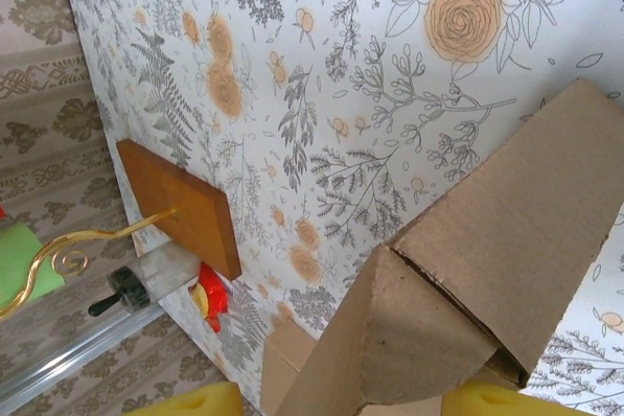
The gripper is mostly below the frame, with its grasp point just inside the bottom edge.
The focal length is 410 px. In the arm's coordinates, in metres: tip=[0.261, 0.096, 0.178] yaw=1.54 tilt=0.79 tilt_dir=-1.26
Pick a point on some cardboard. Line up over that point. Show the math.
Cardboard: pixel (458, 301)
Going straight down, the gripper lands at: (584, 152)
Gap right in the picture ≈ 0.010 m (measured in the arm's xy plane; from this camera angle, the point appears left of the landing spot)
Gap up in the picture ≈ 0.019 m (measured in the arm's xy plane; from this camera angle, the point appears below the landing spot)
Picture right, in the arm's axes = (cos(yaw), sin(yaw)) = (cos(1.54), sin(1.54)) = (0.031, 1.000)
Picture up, in the arm's axes = (-sin(yaw), cos(yaw)) = (-1.000, 0.031)
Move = gap right × picture right + gap up × picture up = 0.010 × (0.031, 1.000) + 0.019 × (-1.000, 0.031) = (-0.019, 0.011) m
Goal = tip + move = (0.261, 0.096) + (-0.019, 0.011) = (0.242, 0.107) m
Length of the move = √((-0.019)² + 0.011²) = 0.022 m
Already lined up (within 0.02 m)? 0.022 ≥ 0.02, so no
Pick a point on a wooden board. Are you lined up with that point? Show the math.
Wooden board: pixel (201, 224)
Going straight down, the gripper lands at: (584, 152)
Gap right in the picture ≈ -0.345 m
Gap up in the picture ≈ -0.192 m
Picture right, in the arm's axes = (cos(yaw), sin(yaw)) = (cos(1.54), sin(1.54)) = (0.031, 1.000)
Picture up, in the arm's axes = (-sin(yaw), cos(yaw)) = (-1.000, 0.031)
Move = gap right × picture right + gap up × picture up = -0.345 × (0.031, 1.000) + (-0.192) × (-1.000, 0.031) = (0.181, -0.351) m
Goal = tip + move = (0.261, 0.096) + (0.181, -0.351) = (0.442, -0.255) m
Length of the move = √(0.181² + (-0.351)²) = 0.395 m
Lined up (within 0.02 m)? 0.395 ≥ 0.02, so no
